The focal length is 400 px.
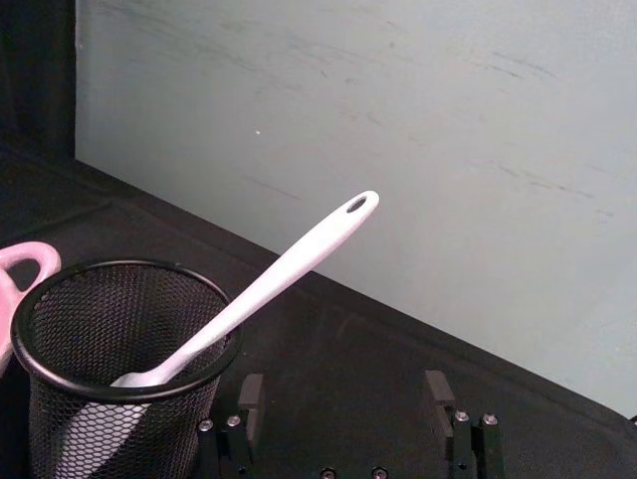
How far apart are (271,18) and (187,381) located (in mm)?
639

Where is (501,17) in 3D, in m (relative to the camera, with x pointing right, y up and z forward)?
(0.252, 0.305, 0.541)

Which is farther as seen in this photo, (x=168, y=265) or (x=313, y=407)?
(x=313, y=407)

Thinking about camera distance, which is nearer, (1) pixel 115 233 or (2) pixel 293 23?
(1) pixel 115 233

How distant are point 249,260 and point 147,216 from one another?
0.13 metres

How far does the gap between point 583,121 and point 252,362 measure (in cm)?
55.3

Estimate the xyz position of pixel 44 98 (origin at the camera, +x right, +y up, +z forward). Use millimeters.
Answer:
(-556, 287, 794)

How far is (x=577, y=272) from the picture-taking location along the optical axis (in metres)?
0.63

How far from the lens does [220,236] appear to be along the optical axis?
455 millimetres

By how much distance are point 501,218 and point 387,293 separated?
250 millimetres

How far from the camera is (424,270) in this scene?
0.72 metres

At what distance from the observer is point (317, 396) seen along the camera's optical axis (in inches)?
12.05

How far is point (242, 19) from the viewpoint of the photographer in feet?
2.17

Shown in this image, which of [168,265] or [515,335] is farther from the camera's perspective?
[515,335]

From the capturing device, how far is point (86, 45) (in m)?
0.78

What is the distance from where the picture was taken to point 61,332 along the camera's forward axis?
19.5 centimetres

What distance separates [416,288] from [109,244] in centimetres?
53.4

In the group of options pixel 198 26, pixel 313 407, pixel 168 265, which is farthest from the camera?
pixel 198 26

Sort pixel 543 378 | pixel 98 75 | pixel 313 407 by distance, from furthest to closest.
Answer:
pixel 98 75 > pixel 543 378 > pixel 313 407

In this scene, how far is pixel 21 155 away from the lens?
1.528 ft

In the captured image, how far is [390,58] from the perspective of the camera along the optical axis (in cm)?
60.8

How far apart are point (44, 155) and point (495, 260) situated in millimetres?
681

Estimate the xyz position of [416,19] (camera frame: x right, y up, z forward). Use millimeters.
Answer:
(144, 322, 577)
